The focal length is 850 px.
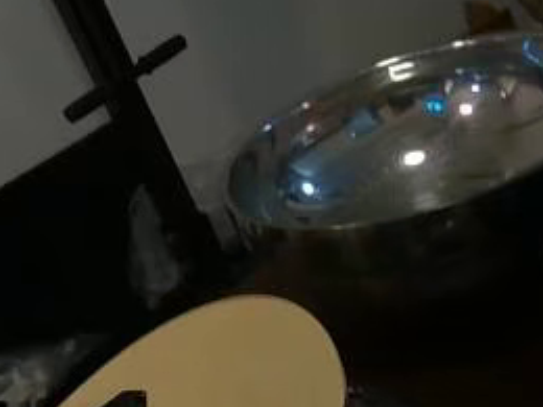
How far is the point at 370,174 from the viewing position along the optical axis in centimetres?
47.2

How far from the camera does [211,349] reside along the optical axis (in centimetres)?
32.1

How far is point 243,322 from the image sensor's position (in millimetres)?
316

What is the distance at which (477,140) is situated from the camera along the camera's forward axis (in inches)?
18.10

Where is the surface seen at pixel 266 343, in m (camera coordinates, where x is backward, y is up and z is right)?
(-0.300, -0.050, -0.002)

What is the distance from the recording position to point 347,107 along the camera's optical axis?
50.2 cm

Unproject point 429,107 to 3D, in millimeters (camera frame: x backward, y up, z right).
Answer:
(-488, 51, 84)

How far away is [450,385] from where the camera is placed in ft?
1.132

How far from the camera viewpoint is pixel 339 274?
0.383 metres

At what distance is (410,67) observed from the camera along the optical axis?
507 mm

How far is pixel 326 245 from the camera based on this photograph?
1.246 feet
